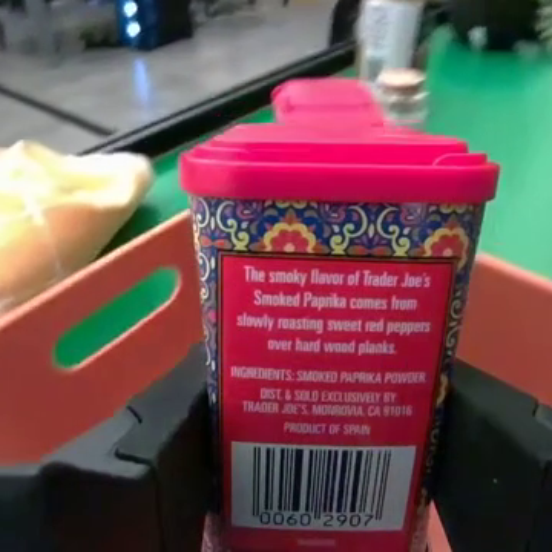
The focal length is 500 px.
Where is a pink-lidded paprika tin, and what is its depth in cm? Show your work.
Pixel: (335, 292)
Edges: (203, 315), (462, 315)
Size in pixels = 462 - 203 = 259 px
Real size ≈ 3.9 cm
Depth = focal length · real size / size in pixels = 500 · 3.9 / 259 = 7.5 cm
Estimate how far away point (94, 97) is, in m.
2.962
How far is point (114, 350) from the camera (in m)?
0.153
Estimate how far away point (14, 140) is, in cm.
250.2
